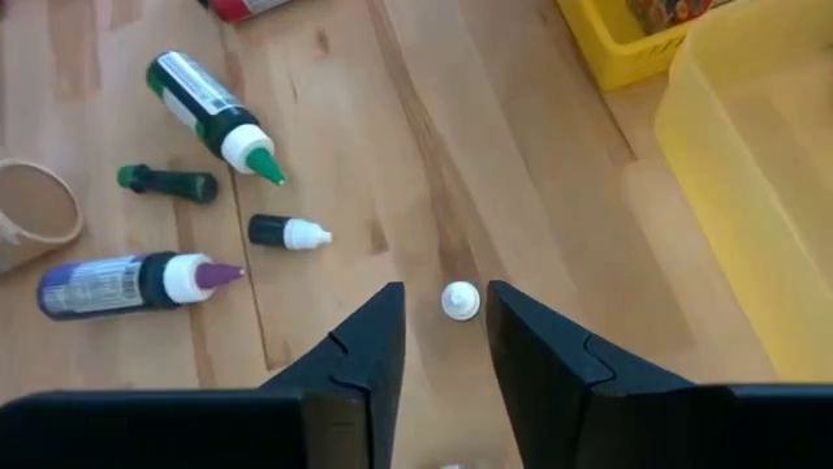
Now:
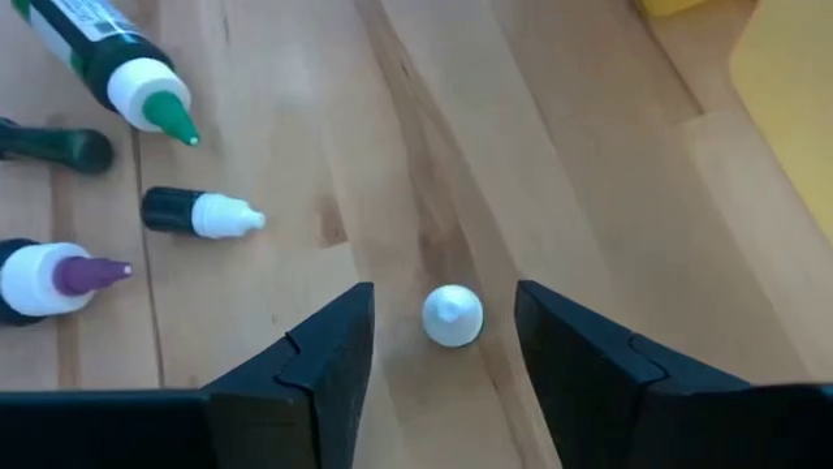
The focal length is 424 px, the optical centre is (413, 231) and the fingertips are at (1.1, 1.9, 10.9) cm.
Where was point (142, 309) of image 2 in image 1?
[247, 298]
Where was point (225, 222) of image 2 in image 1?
[306, 239]
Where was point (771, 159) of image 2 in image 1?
[681, 193]
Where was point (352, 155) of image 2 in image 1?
[390, 190]
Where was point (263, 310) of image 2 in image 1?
[332, 299]
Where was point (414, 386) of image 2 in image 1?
[437, 348]
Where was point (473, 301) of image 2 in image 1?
[473, 291]
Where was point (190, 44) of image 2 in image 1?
[268, 105]
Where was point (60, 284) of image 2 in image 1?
[199, 282]
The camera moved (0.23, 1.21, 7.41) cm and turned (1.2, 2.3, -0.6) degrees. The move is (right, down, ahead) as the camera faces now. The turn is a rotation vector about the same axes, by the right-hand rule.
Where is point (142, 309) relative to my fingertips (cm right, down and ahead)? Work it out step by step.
Same point in image 1: (247, 298)
Lens distortion: small
Corrected for the turn = (247, 298) rotated by (-1.2, -2.3, 0.6) degrees = (226, 306)
Shift in x = 226 - 142 = 84 px
Pixels from centre = 226 - 413 = -187 px
Depth = (focal length * move right - pixels from centre * move ahead) / shift = (424 * 0.23 - (-187) * 7.41) / 84 = (97.52 - (-1385.67)) / 84 = 1483.19 / 84 = 17.7 cm
Right of the camera ~ -11.5 cm
Down from the camera ~ 3.3 cm
From the fingertips = (right, down, depth) - fingertips = (-11.5, 3.3, 17.7) - (1.1, 1.9, 10.9) = (-12.6, 1.4, 6.8) cm
If I closed now, would that point be between the fingertips? no
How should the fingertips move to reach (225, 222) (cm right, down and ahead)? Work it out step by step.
Same point in image 1: (306, 239)
Lens distortion: small
Corrected for the turn = (306, 239) rotated by (-1.2, -2.3, 0.6) degrees = (288, 247)
Shift in x = 288 - 225 = 63 px
Pixels from centre = 288 - 413 = -125 px
Depth = (focal length * move right - pixels from centre * move ahead) / shift = (424 * 0.23 - (-125) * 7.41) / 63 = (97.52 - (-926.25)) / 63 = 1023.77 / 63 = 16.3 cm
Right of the camera = (x - centre x) * depth / focal length = (225 - 413) * 16.3 / 424 = -7.2 cm
Down from the camera = (y - centre y) * depth / focal length = (222 - 231) * 16.3 / 424 = -0.3 cm
From the fingertips = (right, down, depth) - fingertips = (-7.2, -0.3, 16.3) - (1.1, 1.9, 10.9) = (-8.3, -2.2, 5.4) cm
If I closed now, would that point be between the fingertips? no
